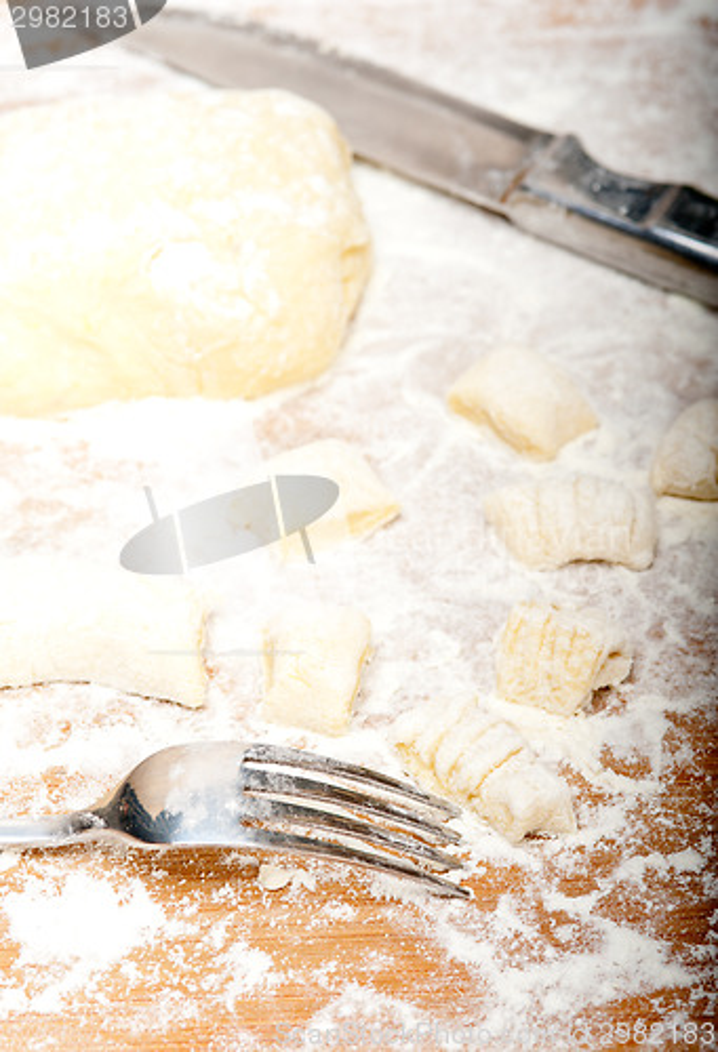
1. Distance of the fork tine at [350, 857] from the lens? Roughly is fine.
Around 0.28 metres.
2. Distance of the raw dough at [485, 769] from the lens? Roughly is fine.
Around 0.29 metres.
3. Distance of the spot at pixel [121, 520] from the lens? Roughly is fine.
Around 0.34 metres.
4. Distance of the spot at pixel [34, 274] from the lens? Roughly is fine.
Around 0.35 metres.
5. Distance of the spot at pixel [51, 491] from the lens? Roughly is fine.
Around 0.35 metres.
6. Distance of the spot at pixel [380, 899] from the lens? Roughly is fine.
Around 0.29 metres.
